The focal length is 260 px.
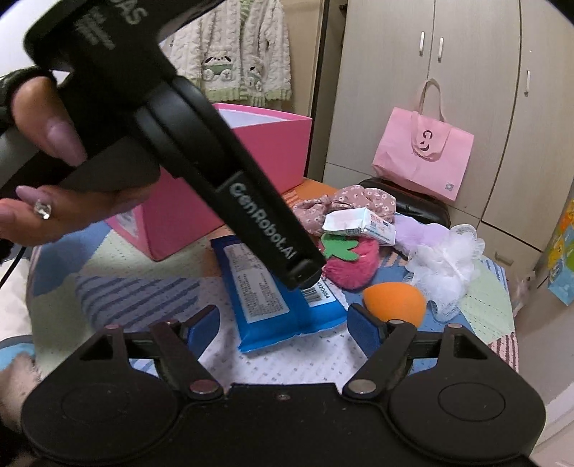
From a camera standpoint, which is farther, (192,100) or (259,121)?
(259,121)

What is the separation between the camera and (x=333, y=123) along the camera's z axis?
102.2cm

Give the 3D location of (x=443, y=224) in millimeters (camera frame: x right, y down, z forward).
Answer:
(529, -80, 757)

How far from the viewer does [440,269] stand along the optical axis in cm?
20.7

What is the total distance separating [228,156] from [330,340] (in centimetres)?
15.4

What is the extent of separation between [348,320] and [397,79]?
1029 millimetres

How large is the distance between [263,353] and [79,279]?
0.18 meters

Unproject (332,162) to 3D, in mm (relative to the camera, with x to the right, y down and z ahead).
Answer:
(219, -378, 1108)

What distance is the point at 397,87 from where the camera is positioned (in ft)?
2.66

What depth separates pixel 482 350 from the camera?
0.06 metres

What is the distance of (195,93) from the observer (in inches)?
2.52

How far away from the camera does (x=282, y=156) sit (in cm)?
35.6

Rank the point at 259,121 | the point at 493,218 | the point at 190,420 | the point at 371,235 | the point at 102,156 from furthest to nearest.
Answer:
1. the point at 493,218
2. the point at 259,121
3. the point at 371,235
4. the point at 102,156
5. the point at 190,420

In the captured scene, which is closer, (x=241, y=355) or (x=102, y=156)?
(x=102, y=156)

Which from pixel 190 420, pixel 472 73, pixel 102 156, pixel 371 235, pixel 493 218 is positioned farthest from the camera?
pixel 493 218

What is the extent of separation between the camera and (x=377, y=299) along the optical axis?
0.19 meters

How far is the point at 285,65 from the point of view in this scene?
99.2 cm

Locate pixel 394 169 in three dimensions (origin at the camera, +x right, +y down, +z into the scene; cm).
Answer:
(38.6, -27.3, 83.3)

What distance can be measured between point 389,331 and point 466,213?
1.05 metres

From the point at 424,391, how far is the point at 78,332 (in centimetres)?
21.8

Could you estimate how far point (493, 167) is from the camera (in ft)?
2.40

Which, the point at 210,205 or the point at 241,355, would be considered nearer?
the point at 210,205

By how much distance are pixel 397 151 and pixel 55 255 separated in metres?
0.95
